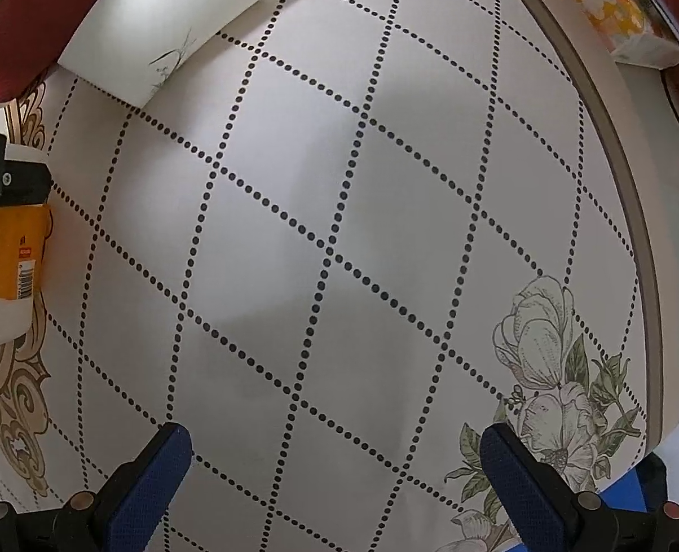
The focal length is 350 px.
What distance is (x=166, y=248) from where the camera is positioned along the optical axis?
0.180 m

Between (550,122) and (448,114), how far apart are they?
0.252ft

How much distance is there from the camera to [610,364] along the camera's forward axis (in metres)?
0.188

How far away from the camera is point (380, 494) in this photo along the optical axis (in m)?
0.181

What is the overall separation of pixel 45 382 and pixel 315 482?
207 millimetres

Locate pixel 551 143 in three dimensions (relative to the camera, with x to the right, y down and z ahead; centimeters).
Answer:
(13.8, -9.3, 18.7)

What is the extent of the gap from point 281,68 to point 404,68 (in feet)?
0.240

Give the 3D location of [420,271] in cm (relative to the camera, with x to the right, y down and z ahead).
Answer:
(4.3, -0.3, 18.4)

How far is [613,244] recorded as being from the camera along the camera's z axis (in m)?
0.188

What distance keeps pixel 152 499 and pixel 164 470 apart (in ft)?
0.037

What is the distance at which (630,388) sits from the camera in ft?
0.617

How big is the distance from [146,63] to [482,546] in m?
0.371

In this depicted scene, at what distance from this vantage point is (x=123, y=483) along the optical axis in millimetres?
63

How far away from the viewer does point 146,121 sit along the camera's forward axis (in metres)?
0.179

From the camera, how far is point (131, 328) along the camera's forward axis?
17.9cm

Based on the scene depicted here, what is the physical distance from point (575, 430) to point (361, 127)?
0.243 meters

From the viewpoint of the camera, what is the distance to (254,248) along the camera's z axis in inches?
7.14

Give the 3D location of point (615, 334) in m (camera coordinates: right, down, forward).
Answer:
(0.197, 0.033, 0.188)
